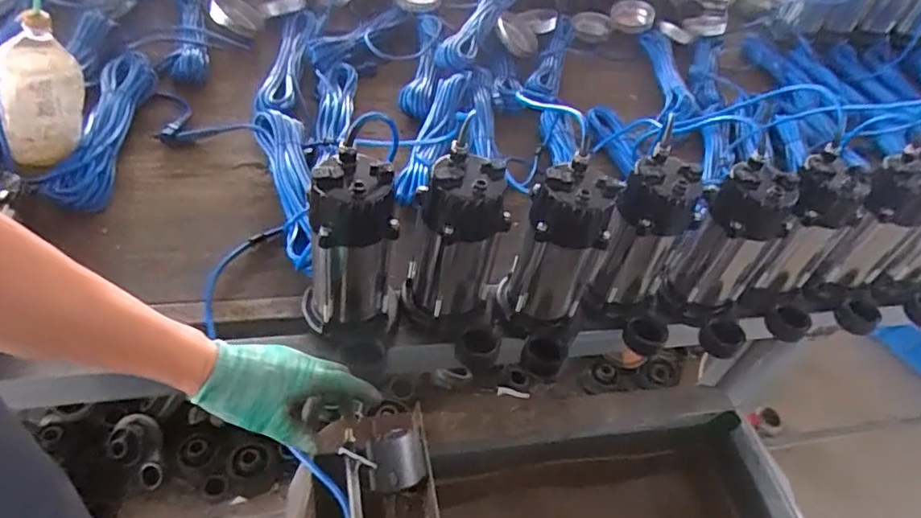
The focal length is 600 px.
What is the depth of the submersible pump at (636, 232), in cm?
78.0
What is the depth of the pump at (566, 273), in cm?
72.3
